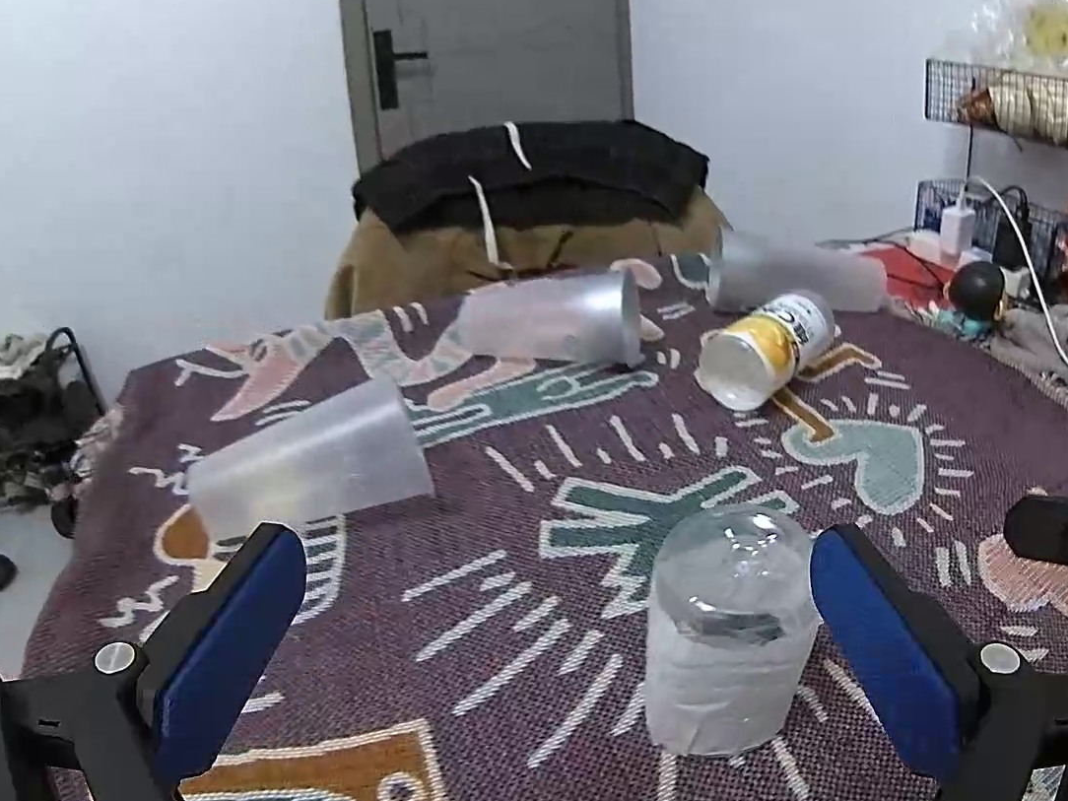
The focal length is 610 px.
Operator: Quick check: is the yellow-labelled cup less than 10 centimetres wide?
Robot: Yes
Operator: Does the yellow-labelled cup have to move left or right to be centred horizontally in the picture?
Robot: Left
